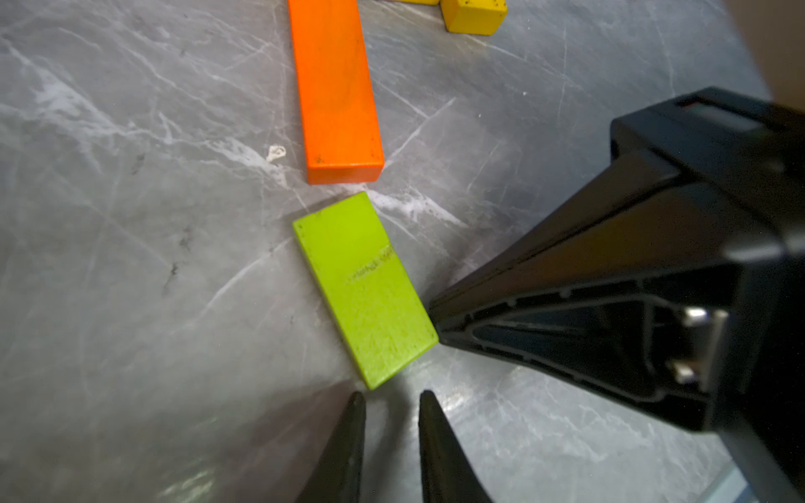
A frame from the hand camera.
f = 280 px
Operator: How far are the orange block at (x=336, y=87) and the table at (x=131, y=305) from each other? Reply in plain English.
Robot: That's roughly 9.9cm.
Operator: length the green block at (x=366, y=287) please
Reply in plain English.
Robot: 5.8cm.
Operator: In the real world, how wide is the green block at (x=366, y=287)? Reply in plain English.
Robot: Just about 2.9cm.
